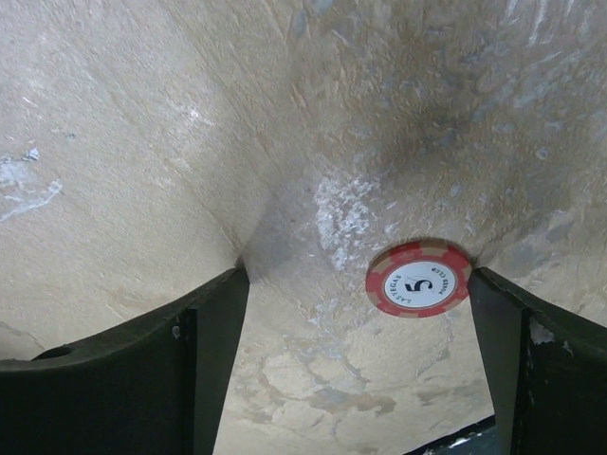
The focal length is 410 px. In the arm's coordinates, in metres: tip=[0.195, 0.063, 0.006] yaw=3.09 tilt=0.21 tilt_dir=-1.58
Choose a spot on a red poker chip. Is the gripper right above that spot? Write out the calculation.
Red poker chip: at (417, 275)
Where the gripper would land: (358, 272)
Gap right in the image ~ 0.021 m
Gap up in the image ~ 0.001 m
Image right, in the arm's axes = (cos(yaw), sin(yaw)) = (cos(3.09), sin(3.09)) = (-0.999, 0.052)
Image up, in the arm's axes = (-sin(yaw), cos(yaw)) = (-0.052, -0.999)
Move = gap right * image right + gap up * image up = 0.021 * (-0.999, 0.052) + 0.001 * (-0.052, -0.999) = (-0.021, 0.000) m
Target = tip + move = (0.195, 0.063) + (-0.021, 0.000) = (0.174, 0.063) m
Length of the move = sqrt((-0.021)**2 + 0.000**2) = 0.021 m
Lined up (within 0.02 m)? 0.021 >= 0.02, so no
